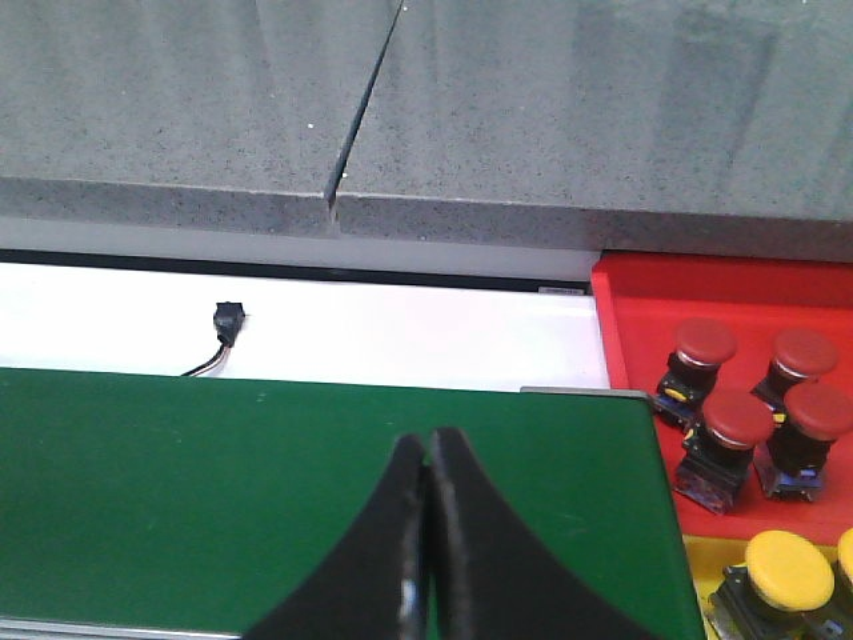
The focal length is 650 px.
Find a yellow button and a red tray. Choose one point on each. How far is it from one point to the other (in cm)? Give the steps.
Yellow button: at (789, 572), depth: about 29.9 cm
Red tray: at (647, 292), depth: about 54.8 cm
Difference in the image plane: about 13.3 cm
Depth difference = 54.8 - 29.9 = 24.9 cm
Straight-line distance = sqrt(difference in the image plane^2 + depth difference^2) = sqrt(13.3^2 + 24.9^2) = 28.2 cm
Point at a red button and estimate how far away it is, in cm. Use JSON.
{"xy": [819, 407], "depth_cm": 37.2}
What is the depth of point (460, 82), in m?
0.656
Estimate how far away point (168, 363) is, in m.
0.503
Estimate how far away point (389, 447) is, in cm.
36.2
